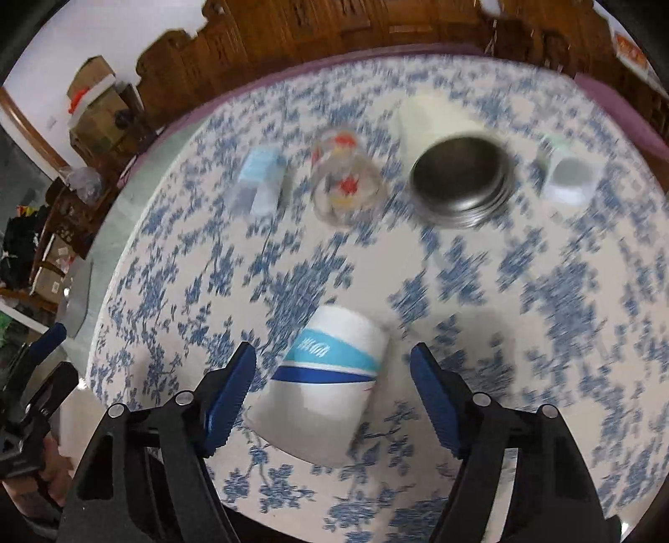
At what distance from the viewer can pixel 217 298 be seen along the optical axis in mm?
251

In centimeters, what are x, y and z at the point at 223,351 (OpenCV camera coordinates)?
(-10.3, 6.6, 22.1)

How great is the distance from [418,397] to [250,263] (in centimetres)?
20.1

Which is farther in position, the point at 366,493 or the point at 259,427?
the point at 366,493

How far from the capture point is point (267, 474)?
159mm

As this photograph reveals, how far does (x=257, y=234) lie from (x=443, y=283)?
19.6 centimetres

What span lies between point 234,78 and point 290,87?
37.94 inches

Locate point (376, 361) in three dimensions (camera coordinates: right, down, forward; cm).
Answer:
(2.7, 4.8, 14.8)

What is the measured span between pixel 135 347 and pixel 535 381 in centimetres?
43.7

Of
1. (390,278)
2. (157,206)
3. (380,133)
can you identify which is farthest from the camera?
(157,206)

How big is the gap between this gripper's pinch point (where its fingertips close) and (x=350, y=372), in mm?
16

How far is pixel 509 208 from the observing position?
0.194m

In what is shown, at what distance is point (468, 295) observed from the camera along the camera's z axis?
0.177m

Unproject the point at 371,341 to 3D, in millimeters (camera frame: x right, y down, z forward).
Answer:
(22, 35, 146)

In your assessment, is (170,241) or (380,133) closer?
(380,133)

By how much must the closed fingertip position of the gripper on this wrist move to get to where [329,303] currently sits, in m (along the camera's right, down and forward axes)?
(-0.004, -0.019, 0.081)

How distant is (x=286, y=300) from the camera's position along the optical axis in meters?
0.224

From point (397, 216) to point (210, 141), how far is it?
477 millimetres

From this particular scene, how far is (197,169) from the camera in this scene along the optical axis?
1.353 ft

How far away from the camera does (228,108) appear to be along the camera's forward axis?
0.543 m

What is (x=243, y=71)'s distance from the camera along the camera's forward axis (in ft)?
3.211

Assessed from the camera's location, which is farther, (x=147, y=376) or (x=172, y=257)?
(x=172, y=257)

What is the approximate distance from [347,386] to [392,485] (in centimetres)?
9.2

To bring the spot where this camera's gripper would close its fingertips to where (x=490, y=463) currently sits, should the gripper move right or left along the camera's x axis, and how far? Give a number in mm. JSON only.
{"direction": "right", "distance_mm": 40}

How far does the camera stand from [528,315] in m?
0.153

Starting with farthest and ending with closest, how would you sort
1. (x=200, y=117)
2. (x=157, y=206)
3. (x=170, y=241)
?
(x=200, y=117) → (x=157, y=206) → (x=170, y=241)

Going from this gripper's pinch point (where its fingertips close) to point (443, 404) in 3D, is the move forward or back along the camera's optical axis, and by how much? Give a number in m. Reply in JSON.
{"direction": "back", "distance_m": 0.052}
